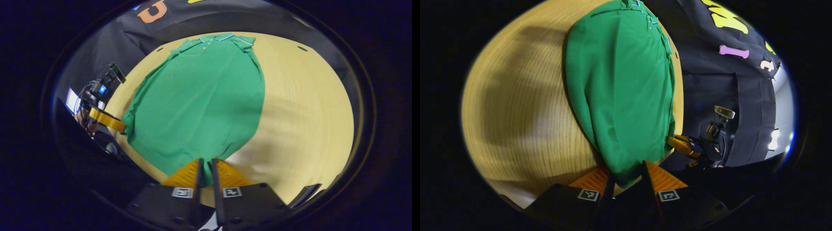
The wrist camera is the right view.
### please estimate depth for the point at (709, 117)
93.9 centimeters from the camera.

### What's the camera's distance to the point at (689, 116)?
105.8 centimeters from the camera.

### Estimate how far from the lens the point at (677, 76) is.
About 50.0 centimeters.

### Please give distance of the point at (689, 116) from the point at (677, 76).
Roughly 73.6 centimeters in a straight line.

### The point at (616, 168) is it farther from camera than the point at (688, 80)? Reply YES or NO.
NO

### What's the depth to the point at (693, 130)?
102.6 centimeters.

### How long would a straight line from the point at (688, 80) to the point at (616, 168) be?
I'd say 105.9 centimeters.

